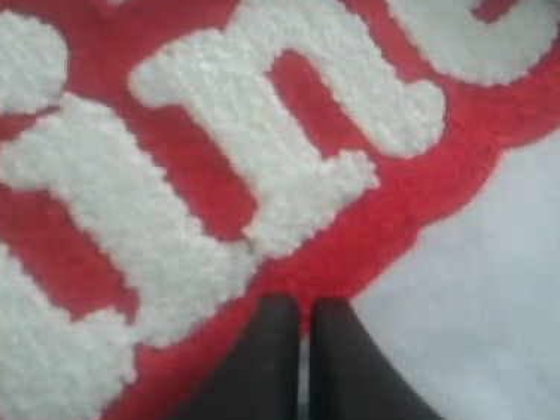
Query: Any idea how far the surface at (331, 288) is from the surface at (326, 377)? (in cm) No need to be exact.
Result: 4 centimeters
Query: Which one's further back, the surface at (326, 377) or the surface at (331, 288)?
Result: the surface at (331, 288)
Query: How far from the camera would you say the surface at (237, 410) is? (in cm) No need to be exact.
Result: 8 centimeters
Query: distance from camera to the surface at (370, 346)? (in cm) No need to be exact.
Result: 10 centimeters
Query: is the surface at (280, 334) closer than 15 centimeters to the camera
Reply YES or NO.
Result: YES
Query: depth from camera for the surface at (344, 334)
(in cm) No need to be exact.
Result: 10 centimeters
